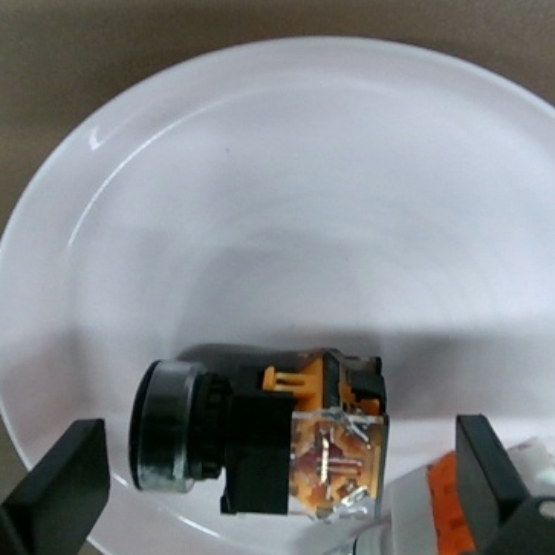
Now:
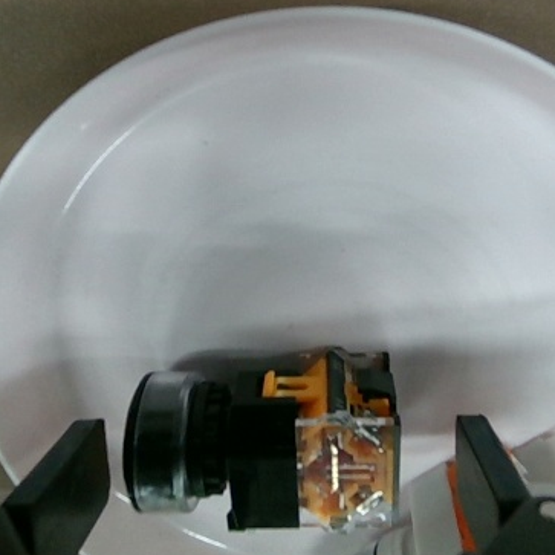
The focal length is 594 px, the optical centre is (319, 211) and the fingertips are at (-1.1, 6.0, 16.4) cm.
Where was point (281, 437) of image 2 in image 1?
[277, 428]
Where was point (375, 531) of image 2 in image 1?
[356, 525]
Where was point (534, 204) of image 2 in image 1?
[525, 228]
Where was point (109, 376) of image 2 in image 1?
[119, 361]
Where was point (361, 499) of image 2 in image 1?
[347, 491]
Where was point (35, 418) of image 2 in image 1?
[48, 400]
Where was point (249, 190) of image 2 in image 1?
[262, 197]
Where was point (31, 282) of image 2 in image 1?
[53, 270]
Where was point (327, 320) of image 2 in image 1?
[327, 322]
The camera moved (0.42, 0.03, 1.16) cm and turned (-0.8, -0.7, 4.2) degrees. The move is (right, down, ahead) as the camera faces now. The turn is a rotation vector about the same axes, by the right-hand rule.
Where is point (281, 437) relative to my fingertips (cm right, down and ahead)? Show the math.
In image 1: (277, 428)
Lens distortion: small
Without the rotation = (277, 428) rotated by (0.8, 0.7, -4.2) degrees = (300, 421)
Parallax in x = 300 - 281 = 19 px
Pixels from centre = 300 - 319 = -19 px
Depth = (focal length * move right - pixels from centre * move ahead) / parallax = (594 * 0.42 - (-19) * 1.16) / 19 = (249.48 - (-22.04)) / 19 = 271.52 / 19 = 14.3 cm
Right of the camera = (x - centre x) * depth / focal length = (281 - 319) * 14.3 / 594 = -0.9 cm
Down from the camera = (y - centre y) * depth / focal length = (437 - 211) * 14.3 / 594 = 5.4 cm
Offset = (right, down, depth) - fingertips = (-0.9, 5.4, 14.3) - (-1.1, 6.0, 16.4) = (0.2, -0.6, -2.1) cm
Between the fingers? yes
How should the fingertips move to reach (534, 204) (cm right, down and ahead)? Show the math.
In image 1: (525, 228)
Lens distortion: small
Without the rotation = (525, 228) rotated by (0.8, 0.7, -4.2) degrees = (534, 204)
Parallax in x = 534 - 534 = 0 px, too small to triangulate
Estimated depth ~ 14.4 cm
Right of the camera = (x - centre x) * depth / focal length = (534 - 319) * 14.4 / 594 = 5.2 cm
Down from the camera = (y - centre y) * depth / focal length = (204 - 211) * 14.4 / 594 = -0.2 cm
Offset = (right, down, depth) - fingertips = (5.2, -0.2, 14.4) - (-1.1, 6.0, 16.4) = (6.3, -6.2, -2.0) cm
Between the fingers? no
